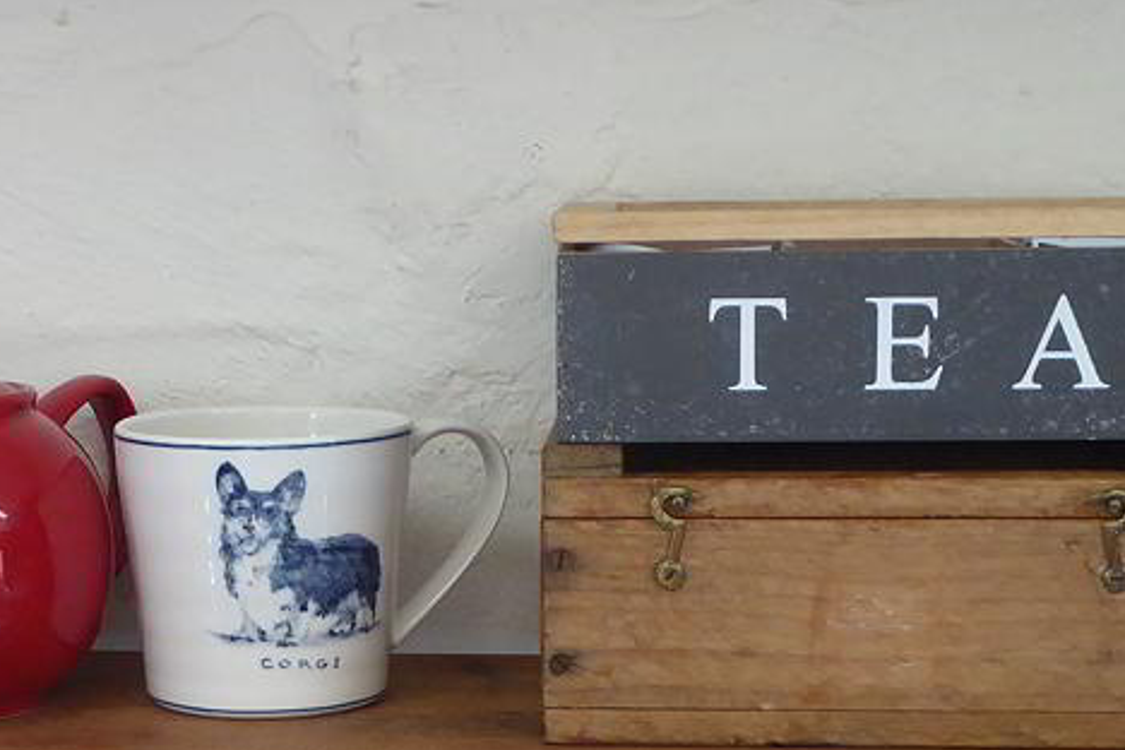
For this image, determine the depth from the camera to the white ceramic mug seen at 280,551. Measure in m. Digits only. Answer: 1.158
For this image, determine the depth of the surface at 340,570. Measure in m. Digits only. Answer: 1.166
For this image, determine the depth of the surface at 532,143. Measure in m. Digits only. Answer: 1.265
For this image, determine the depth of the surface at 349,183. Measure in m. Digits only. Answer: 1.277
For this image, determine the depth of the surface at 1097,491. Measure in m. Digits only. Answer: 1.116
